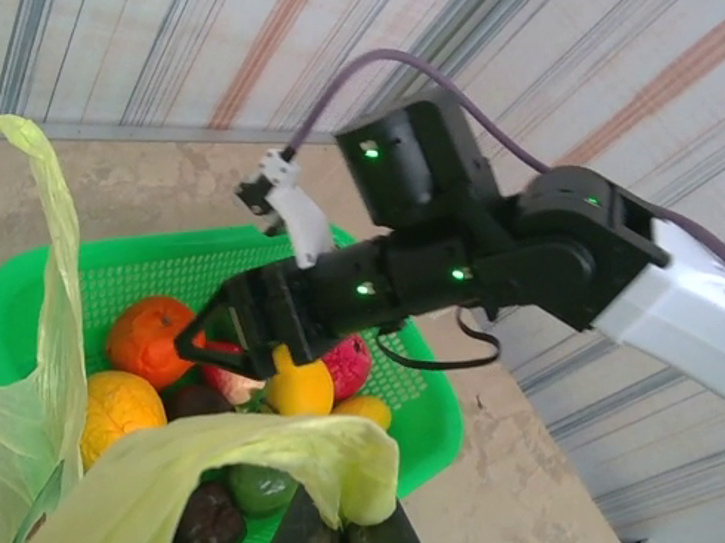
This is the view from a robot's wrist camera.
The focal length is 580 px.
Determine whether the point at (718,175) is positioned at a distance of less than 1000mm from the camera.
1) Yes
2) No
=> 1) Yes
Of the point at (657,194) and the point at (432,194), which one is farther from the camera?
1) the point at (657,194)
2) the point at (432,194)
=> 1) the point at (657,194)
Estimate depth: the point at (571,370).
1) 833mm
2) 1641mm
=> 1) 833mm
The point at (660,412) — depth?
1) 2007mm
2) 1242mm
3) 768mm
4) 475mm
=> 3) 768mm
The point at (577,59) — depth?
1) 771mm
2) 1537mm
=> 1) 771mm
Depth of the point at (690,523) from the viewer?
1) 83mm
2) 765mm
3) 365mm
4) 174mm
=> 2) 765mm
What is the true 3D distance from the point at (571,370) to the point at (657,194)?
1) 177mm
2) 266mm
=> 2) 266mm
